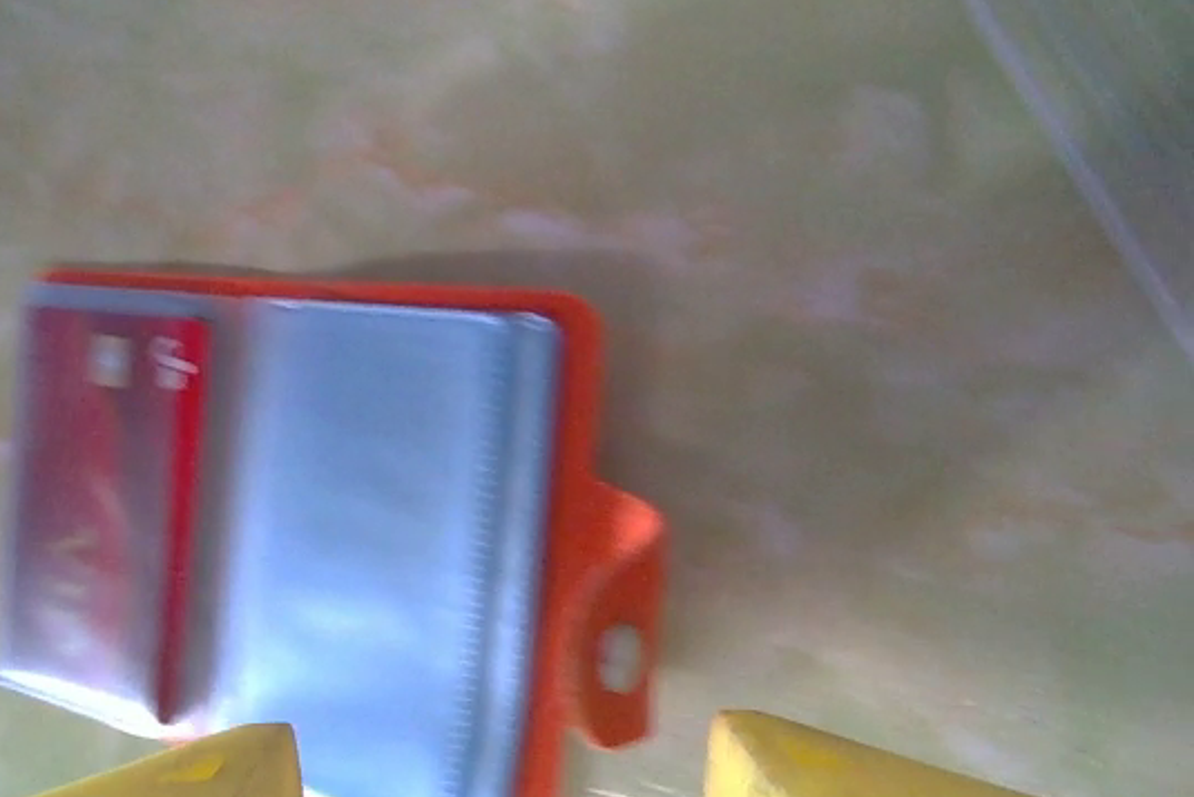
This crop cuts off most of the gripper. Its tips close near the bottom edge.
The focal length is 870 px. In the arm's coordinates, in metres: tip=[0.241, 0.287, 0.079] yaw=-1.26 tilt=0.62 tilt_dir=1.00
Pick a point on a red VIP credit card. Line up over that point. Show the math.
Red VIP credit card: at (114, 380)
Spot straight below the gripper: (648, 642)
Offset right in the image ≈ -0.112 m
Offset up in the image ≈ 0.051 m
Image right, in the arm's axes = (cos(yaw), sin(yaw)) = (cos(-1.26), sin(-1.26)) = (0.306, -0.952)
Image up, in the arm's axes = (-sin(yaw), cos(yaw)) = (0.952, 0.306)
Move = offset right × image right + offset up × image up = -0.112 × (0.306, -0.952) + 0.051 × (0.952, 0.306) = (0.014, 0.122) m
Target = tip + move = (0.241, 0.287) + (0.014, 0.122) = (0.255, 0.409) m
Length of the move = √(0.014² + 0.122²) = 0.123 m
Lined up before moving (within 0.02 m)? 0.123 ≥ 0.02, so no
